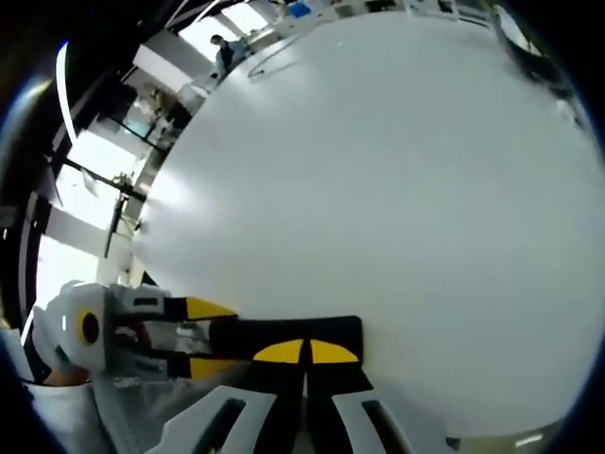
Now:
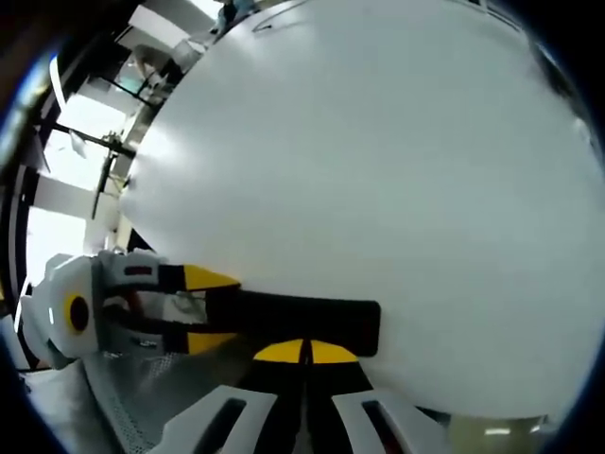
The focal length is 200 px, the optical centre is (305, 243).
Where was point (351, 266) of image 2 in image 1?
[342, 291]
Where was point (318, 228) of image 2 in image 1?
[309, 257]
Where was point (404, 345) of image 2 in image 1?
[404, 367]
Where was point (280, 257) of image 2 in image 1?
[276, 288]
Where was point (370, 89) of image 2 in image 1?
[351, 119]
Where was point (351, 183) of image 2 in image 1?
[338, 210]
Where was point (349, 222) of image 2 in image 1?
[338, 249]
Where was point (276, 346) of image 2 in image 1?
on the gripper
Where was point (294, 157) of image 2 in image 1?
[286, 193]
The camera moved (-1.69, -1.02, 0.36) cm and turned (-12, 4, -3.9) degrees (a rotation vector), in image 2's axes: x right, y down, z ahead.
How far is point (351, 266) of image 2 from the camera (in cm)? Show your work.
In image 1: (342, 291)
Lens distortion: small
Without the rotation = (342, 291) rotated by (12, -4, 3.9) degrees = (325, 250)
Shift in x = 325 - 351 = -26 px
Pixels from centre = 325 - 305 = 20 px
Depth = (focal length * move right - pixels from centre * move ahead) / shift = (200 * (-1.69) - 20 * 0.36) / (-26) = (-338 - 7.2) / (-26) = -345.2 / (-26) = 13.3 cm
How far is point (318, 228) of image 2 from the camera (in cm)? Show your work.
In image 1: (309, 257)
Lens distortion: small
Without the rotation = (309, 257) rotated by (12, -4, 3.9) degrees = (295, 215)
Shift in x = 295 - 318 = -23 px
Pixels from centre = 295 - 305 = -10 px
Depth = (focal length * move right - pixels from centre * move ahead) / shift = (200 * (-1.69) - (-10) * 0.36) / (-23) = (-338 - (-3.6)) / (-23) = -334.4 / (-23) = 14.5 cm
